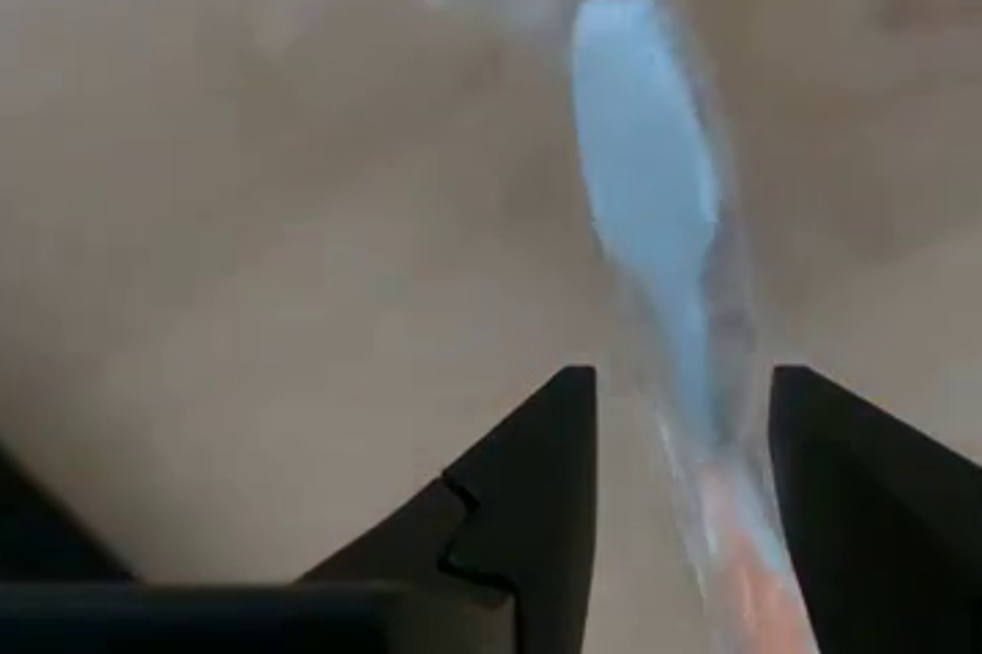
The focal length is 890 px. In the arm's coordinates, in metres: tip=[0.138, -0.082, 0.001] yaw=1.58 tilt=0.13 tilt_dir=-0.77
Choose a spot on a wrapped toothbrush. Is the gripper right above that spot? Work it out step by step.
Wrapped toothbrush: at (655, 233)
Where the gripper would land: (678, 350)
Gap right in the picture: about -0.004 m
Gap up in the picture: about 0.017 m
Picture right, in the arm's axes = (cos(yaw), sin(yaw)) = (cos(1.58), sin(1.58)) = (-0.009, 1.000)
Picture up, in the arm's axes = (-sin(yaw), cos(yaw)) = (-1.000, -0.009)
Move = gap right * picture right + gap up * picture up = -0.004 * (-0.009, 1.000) + 0.017 * (-1.000, -0.009) = (-0.017, -0.004) m
Goal = tip + move = (0.138, -0.082) + (-0.017, -0.004) = (0.121, -0.086) m
Length of the move = sqrt((-0.017)^2 + (-0.004)^2) = 0.017 m
Lined up (within 0.02 m)? 0.017 < 0.02, so yes
